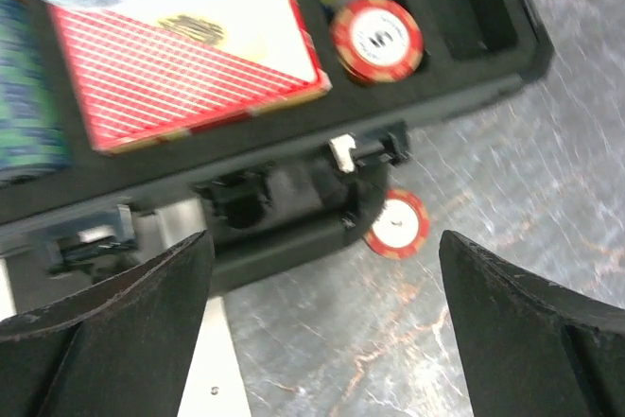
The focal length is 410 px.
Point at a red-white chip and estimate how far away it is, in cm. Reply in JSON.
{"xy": [396, 236], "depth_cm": 23.4}
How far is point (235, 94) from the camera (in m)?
0.160
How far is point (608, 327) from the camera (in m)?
0.066
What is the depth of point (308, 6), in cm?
17.8
